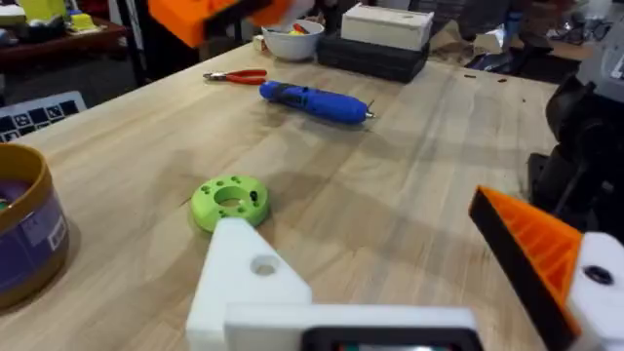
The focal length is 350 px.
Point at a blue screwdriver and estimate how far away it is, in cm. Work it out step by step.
Position in the image: (312, 100)
Edge pixels: (312, 115), (318, 88)
Size in pixels = √((318 - 312)² + (115 - 88)²) = 28 px
True size ≈ 4.6 cm
Depth = focal length × true size / size in pixels = 350 × 4.6 / 28 = 57.5 cm
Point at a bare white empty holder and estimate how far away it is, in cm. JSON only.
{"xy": [247, 286], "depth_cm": 12.3}
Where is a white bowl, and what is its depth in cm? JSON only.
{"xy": [292, 39], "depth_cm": 80.5}
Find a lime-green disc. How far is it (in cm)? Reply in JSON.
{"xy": [231, 199], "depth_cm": 43.1}
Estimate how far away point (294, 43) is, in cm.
81.5
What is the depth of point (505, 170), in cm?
51.7
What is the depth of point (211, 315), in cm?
11.3
